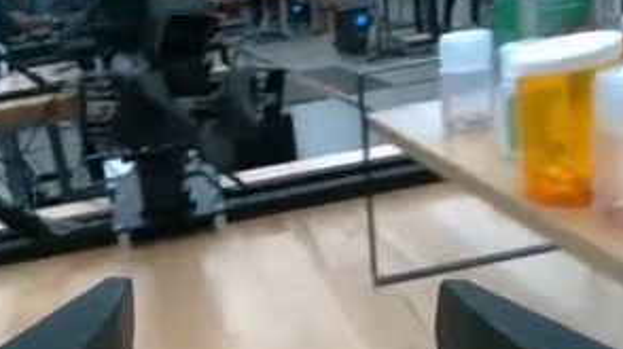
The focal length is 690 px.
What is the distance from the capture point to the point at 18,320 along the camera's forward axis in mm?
587

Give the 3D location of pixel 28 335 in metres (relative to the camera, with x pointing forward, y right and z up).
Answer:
(0.080, -0.035, -0.020)

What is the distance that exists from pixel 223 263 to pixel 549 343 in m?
0.596

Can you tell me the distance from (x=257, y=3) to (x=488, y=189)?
433.0 centimetres

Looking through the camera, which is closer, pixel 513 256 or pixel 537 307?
pixel 537 307

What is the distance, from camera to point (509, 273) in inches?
22.98

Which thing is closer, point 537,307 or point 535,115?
point 535,115

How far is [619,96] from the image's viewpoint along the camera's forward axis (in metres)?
0.279

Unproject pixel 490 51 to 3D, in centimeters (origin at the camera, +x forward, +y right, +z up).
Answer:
(45.0, 11.0, 7.6)

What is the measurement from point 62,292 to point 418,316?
0.339 meters

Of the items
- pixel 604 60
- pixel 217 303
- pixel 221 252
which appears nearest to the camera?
pixel 604 60

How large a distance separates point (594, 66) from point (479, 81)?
0.149 metres

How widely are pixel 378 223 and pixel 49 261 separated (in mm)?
358

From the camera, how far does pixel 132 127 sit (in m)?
0.577

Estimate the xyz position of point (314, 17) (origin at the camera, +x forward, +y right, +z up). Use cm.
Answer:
(458.4, 0.3, 102.5)

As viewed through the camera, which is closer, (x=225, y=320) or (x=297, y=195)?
(x=225, y=320)

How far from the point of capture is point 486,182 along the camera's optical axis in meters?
0.365

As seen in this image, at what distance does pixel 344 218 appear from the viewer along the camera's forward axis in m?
0.747

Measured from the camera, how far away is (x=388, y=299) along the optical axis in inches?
22.12

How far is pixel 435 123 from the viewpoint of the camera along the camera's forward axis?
0.487m

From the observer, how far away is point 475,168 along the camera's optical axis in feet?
1.271

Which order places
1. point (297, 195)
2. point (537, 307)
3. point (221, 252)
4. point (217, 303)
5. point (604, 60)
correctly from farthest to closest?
1. point (297, 195)
2. point (221, 252)
3. point (217, 303)
4. point (537, 307)
5. point (604, 60)

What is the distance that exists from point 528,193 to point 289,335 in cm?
24.5
